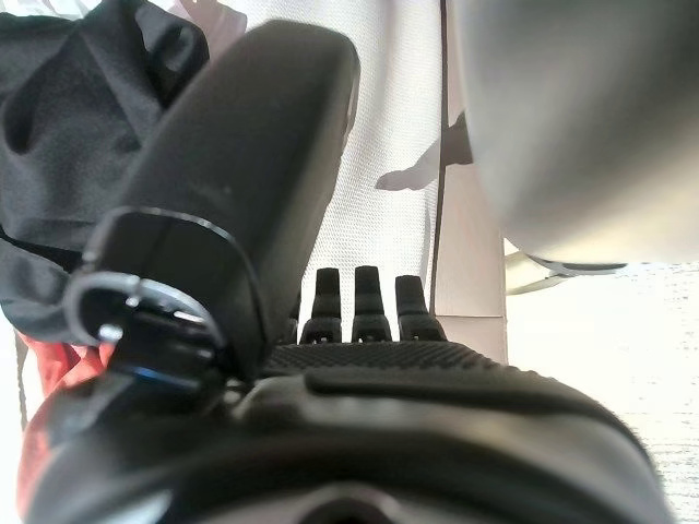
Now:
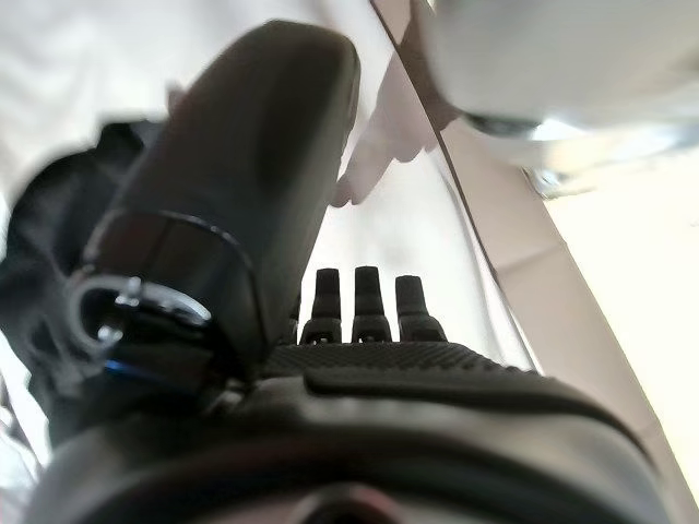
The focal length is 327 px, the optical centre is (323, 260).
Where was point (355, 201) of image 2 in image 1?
hidden
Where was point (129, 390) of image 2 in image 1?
on the gripper
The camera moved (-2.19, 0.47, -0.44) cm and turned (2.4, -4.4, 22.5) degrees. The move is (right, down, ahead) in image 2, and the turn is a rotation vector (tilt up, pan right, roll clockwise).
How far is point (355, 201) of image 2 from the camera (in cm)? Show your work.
Match in image 1: hidden, so can't triangulate
Depth ≈ 31.5 cm
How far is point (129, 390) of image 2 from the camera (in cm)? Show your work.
Match in image 1: it moves with the camera, so can't triangulate
Depth ≈ 5.1 cm
